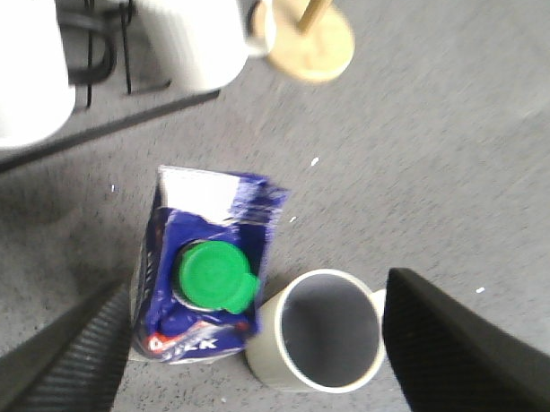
(1) Judging by depth only, is the point at column 169, row 151 nearer to the viewer than the point at column 110, row 375? True or false?
Solution: False.
(2) Relative to the camera, is the point at column 85, row 176 farther off than the point at column 119, row 283? True or false?
Solution: True.
(3) If I drew a straight line from the point at column 15, row 258 to the point at column 85, row 176, how long would it be? Reply in plain English.
Solution: ~91mm
(4) how far the point at column 430, row 97 from the point at column 169, row 151
Reply in plain English.
Solution: ~346mm
(5) What is the depth value of the point at column 430, row 97? Reply in plain English.
Solution: It's 572mm away.
